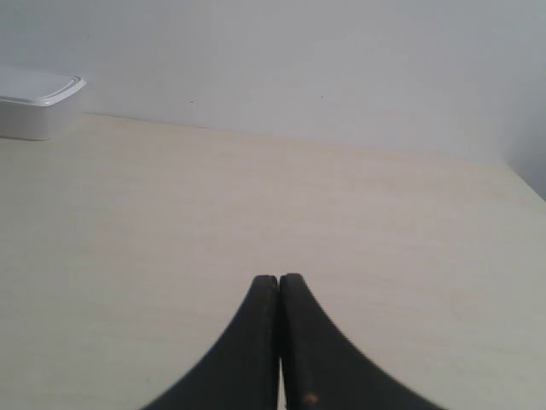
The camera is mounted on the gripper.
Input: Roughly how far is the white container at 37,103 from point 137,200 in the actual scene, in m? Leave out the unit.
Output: 0.204
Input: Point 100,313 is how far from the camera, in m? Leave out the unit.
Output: 0.340
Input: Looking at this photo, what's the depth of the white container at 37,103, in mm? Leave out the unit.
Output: 548
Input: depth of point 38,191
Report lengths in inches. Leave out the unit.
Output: 18.7
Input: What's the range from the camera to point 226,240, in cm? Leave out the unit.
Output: 44.1
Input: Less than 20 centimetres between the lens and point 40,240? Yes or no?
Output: no
